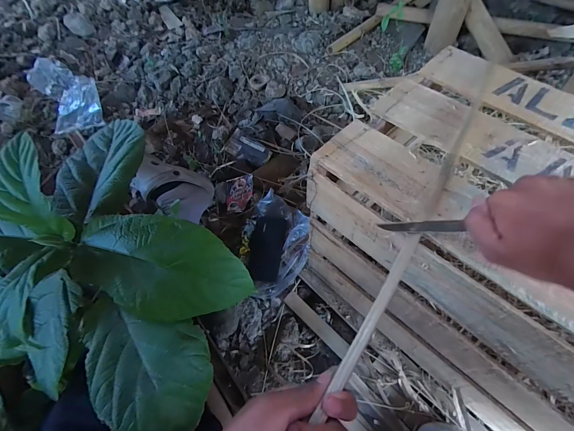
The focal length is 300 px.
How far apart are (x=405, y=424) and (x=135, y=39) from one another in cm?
141.7

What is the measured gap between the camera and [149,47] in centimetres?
107.8

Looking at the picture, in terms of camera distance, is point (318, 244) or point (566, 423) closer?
point (566, 423)

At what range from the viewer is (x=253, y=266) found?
71.9 centimetres

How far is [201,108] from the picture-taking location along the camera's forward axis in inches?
37.74

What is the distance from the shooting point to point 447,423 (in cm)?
52.1

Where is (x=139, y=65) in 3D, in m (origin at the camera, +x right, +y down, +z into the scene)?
(-0.510, -0.517, 1.021)

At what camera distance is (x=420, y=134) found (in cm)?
39.4

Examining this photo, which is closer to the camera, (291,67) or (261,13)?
(291,67)

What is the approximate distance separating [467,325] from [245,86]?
3.051ft

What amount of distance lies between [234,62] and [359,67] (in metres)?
0.435

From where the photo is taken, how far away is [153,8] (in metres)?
1.176

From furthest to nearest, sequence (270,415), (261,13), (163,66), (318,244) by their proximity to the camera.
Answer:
(261,13) → (163,66) → (318,244) → (270,415)

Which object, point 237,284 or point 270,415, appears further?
point 237,284

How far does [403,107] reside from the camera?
42.2 centimetres

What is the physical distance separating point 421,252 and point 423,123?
186mm

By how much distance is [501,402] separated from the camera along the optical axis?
422 mm

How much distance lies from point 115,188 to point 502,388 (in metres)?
0.587

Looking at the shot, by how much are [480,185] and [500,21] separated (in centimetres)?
105.0

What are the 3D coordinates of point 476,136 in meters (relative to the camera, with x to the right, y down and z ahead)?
(0.246, -0.102, 0.383)

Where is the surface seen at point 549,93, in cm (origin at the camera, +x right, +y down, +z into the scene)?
(37.6, -17.4, 42.2)

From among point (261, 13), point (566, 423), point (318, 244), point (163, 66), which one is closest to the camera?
point (566, 423)

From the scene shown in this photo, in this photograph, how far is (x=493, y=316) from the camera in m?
0.315
